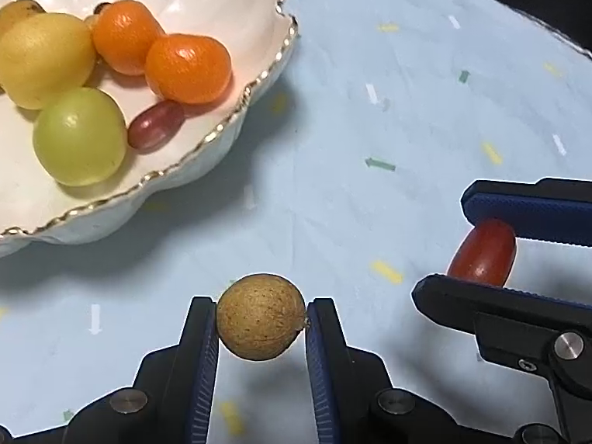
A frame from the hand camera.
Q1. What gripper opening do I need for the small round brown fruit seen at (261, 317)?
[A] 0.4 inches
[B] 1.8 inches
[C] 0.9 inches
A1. [C]

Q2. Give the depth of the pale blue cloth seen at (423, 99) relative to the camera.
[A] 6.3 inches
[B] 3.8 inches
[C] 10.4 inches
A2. [C]

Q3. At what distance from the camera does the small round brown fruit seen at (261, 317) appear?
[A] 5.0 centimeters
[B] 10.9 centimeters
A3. [B]

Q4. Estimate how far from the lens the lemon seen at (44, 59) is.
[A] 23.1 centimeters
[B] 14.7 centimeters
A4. [A]

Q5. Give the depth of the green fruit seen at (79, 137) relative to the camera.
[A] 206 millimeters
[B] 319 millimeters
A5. [A]

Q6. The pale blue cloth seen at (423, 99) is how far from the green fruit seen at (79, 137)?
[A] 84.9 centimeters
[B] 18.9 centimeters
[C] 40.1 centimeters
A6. [B]

